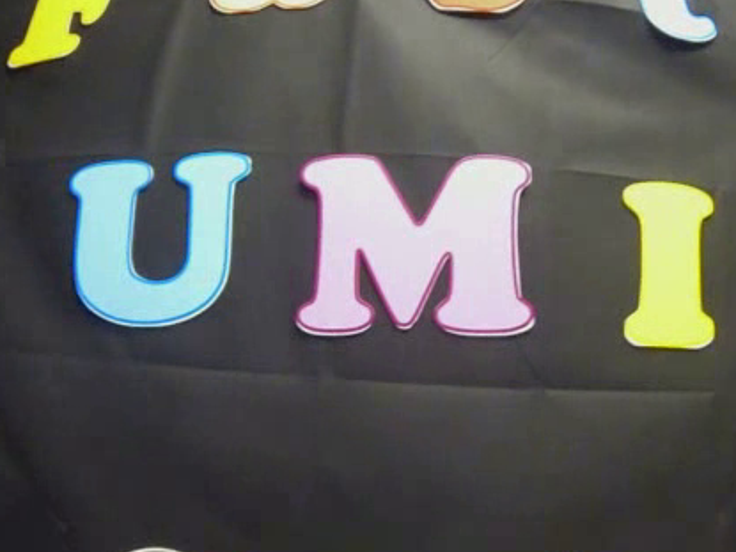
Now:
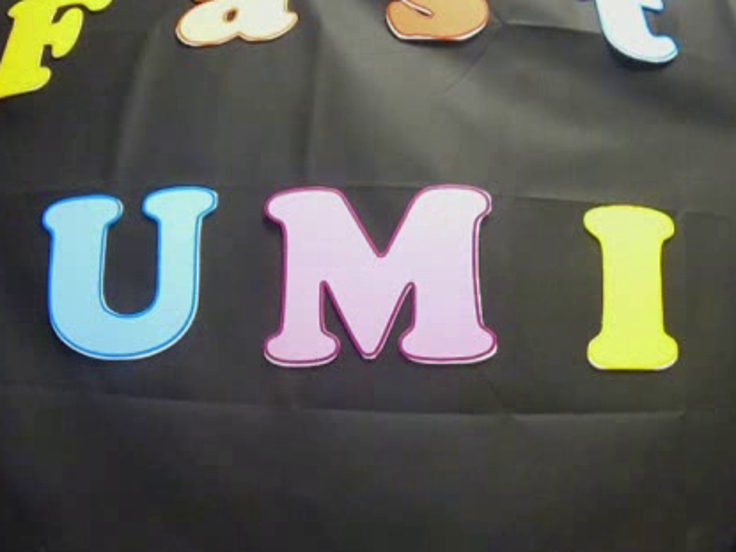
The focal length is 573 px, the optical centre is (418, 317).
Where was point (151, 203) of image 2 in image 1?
[183, 168]
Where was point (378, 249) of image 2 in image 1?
[416, 218]
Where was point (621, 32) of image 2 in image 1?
[661, 11]
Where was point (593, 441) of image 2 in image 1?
[627, 419]
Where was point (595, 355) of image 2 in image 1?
[632, 332]
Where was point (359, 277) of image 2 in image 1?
[395, 246]
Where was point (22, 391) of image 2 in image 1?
[43, 360]
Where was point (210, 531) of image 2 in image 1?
[237, 505]
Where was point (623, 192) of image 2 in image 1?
[663, 169]
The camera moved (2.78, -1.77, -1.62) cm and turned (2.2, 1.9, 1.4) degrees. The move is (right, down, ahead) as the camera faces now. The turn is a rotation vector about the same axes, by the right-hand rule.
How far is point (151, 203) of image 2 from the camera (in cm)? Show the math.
In image 1: (183, 168)
Lens distortion: too large to triangulate
Depth by eye ≈ 90.0 cm
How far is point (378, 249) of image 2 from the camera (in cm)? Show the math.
In image 1: (416, 218)
Lens distortion: too large to triangulate
Depth by eye ≈ 91.7 cm
